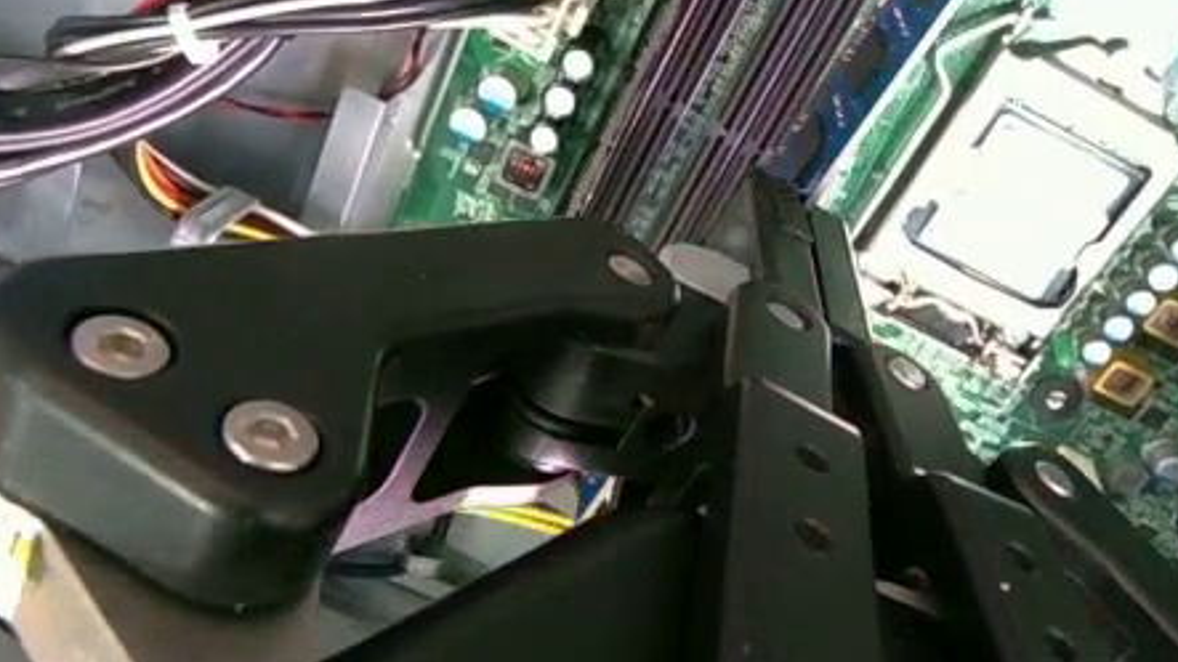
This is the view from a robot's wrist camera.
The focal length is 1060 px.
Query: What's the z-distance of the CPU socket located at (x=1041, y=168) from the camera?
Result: Around 21.5 centimeters.
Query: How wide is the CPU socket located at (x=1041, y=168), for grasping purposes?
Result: Around 5.5 centimeters.
